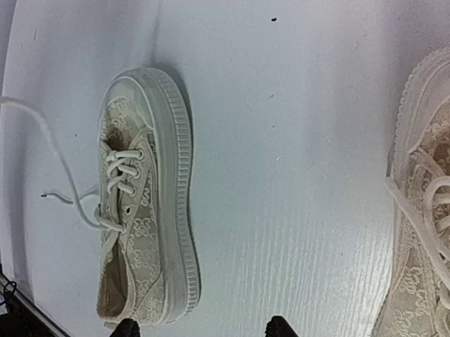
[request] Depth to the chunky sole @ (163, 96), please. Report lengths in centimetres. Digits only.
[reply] 28.0
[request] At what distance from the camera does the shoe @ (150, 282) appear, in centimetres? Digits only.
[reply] 25.5
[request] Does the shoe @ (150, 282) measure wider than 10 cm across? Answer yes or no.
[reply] no
